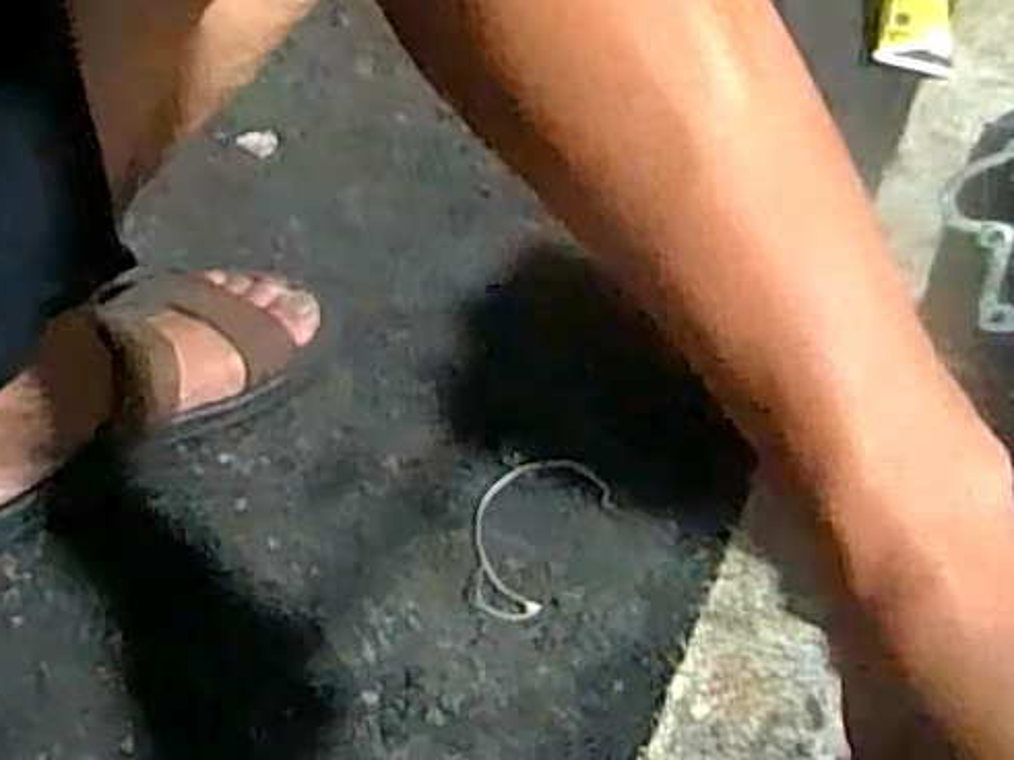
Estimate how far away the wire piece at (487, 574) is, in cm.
69.9
